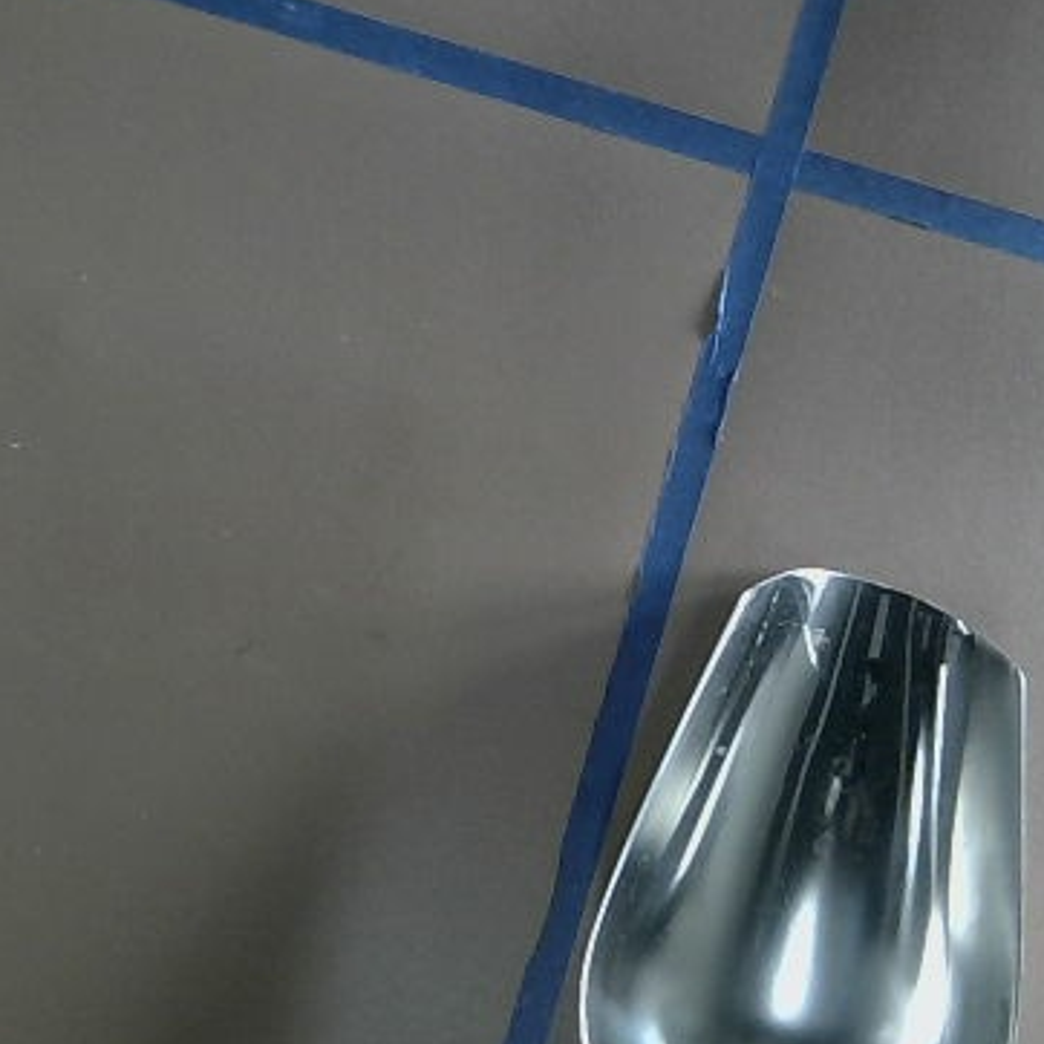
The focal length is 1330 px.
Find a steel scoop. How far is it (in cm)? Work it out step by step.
Location: (817, 898)
Edge pixels: (593, 933), (1022, 939)
Apparent span = √((1022 − 593)² + (939 − 933)²) = 429 px
Physical span ≈ 10.2 cm
Distance from the camera = focal length × physical span ÷ apparent span = 1330 × 10.2 ÷ 429 = 31.6 cm
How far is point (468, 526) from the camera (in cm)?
32.5
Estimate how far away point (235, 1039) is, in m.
0.33
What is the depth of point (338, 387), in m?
0.32
